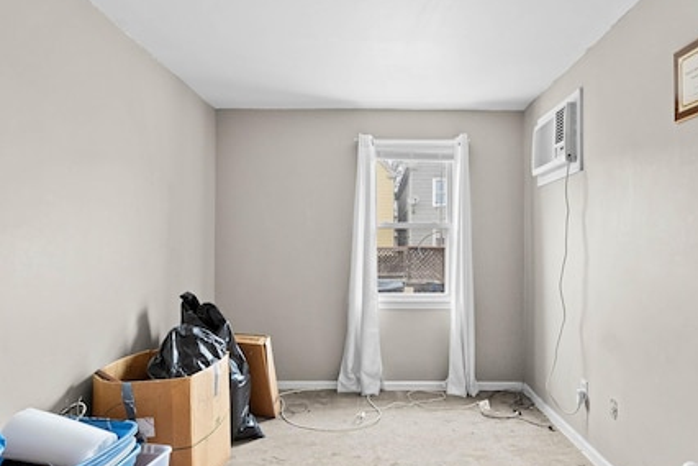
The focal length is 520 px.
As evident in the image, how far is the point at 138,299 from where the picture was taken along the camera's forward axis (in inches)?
124

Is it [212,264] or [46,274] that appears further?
[212,264]

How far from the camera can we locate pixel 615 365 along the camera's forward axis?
8.62 feet

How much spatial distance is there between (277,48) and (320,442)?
2372mm

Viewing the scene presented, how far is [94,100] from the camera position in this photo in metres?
2.68

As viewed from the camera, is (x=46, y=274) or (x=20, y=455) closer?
(x=20, y=455)

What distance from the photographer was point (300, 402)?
4.01 m

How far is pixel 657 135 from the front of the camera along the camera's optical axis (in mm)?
2254

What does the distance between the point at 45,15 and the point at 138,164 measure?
3.22 ft

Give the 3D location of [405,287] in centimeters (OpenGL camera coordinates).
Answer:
(50, -48, -452)

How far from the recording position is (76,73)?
2532mm

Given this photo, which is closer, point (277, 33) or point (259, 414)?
point (277, 33)

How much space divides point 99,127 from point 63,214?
540mm

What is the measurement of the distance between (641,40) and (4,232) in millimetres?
2842

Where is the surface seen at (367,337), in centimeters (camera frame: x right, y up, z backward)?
(16, -86, -427)

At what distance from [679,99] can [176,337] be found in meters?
2.67

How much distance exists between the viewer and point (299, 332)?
4437 mm

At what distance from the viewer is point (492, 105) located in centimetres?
426

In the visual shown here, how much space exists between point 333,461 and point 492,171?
106 inches

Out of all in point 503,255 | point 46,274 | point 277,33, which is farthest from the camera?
point 503,255

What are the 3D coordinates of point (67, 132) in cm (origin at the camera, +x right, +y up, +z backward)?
(-126, 45, -246)

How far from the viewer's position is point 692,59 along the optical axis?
1979mm

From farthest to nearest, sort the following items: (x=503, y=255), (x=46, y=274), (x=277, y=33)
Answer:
(x=503, y=255), (x=277, y=33), (x=46, y=274)
